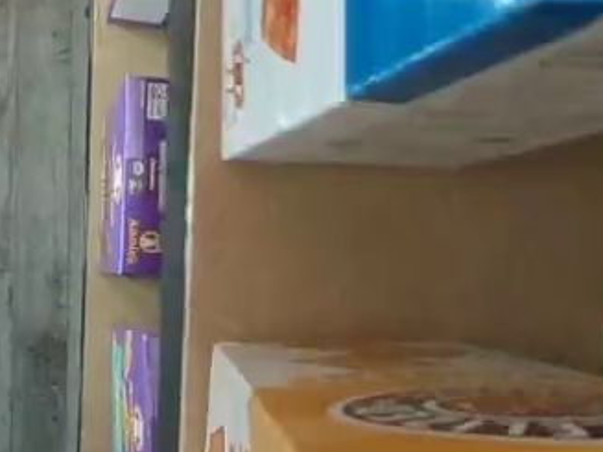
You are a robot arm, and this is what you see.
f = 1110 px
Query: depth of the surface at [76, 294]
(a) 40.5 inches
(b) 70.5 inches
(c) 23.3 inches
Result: (a) 40.5 inches
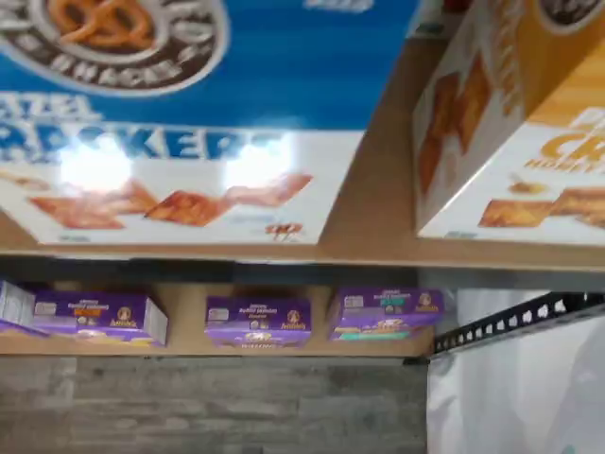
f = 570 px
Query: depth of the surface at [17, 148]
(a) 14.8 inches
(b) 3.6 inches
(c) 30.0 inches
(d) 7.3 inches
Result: (d) 7.3 inches
